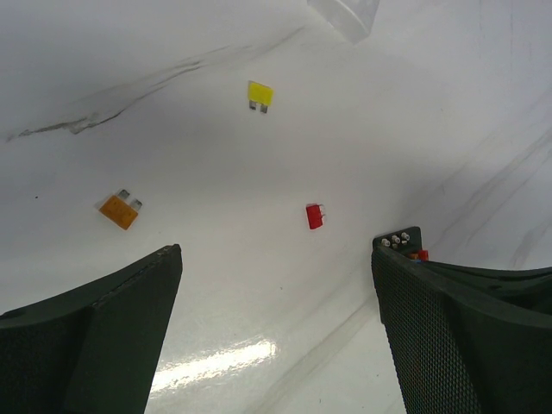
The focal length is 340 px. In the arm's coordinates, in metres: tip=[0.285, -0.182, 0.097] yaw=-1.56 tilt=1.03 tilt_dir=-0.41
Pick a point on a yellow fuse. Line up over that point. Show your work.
Yellow fuse: pixel (261, 94)
Where the gripper would land: (190, 237)
Gap right in the picture ≈ 0.054 m
Gap up in the picture ≈ 0.106 m
Picture right, in the arm's axes = (cos(yaw), sin(yaw)) = (cos(-1.56), sin(-1.56)) = (0.011, -1.000)
Picture up, in the arm's axes = (-sin(yaw), cos(yaw)) = (1.000, 0.011)
Move = gap right * picture right + gap up * picture up = 0.054 * (0.011, -1.000) + 0.106 * (1.000, 0.011) = (0.107, -0.053) m
Target = tip + move = (0.285, -0.182) + (0.107, -0.053) = (0.392, -0.235) m
Length of the move = sqrt(0.107^2 + (-0.053)^2) = 0.119 m
Lined up already (within 0.02 m)? 0.119 >= 0.02, so no
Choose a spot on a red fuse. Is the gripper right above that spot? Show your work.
Red fuse: pixel (315, 215)
Where the gripper would land: (190, 237)
Gap right in the picture ≈ 0.105 m
Gap up in the picture ≈ 0.015 m
Picture right, in the arm's axes = (cos(yaw), sin(yaw)) = (cos(-1.56), sin(-1.56)) = (0.011, -1.000)
Picture up, in the arm's axes = (-sin(yaw), cos(yaw)) = (1.000, 0.011)
Move = gap right * picture right + gap up * picture up = 0.105 * (0.011, -1.000) + 0.015 * (1.000, 0.011) = (0.016, -0.105) m
Target = tip + move = (0.285, -0.182) + (0.016, -0.105) = (0.301, -0.287) m
Length of the move = sqrt(0.016^2 + (-0.105)^2) = 0.106 m
Lined up (within 0.02 m)? 0.106 >= 0.02, so no
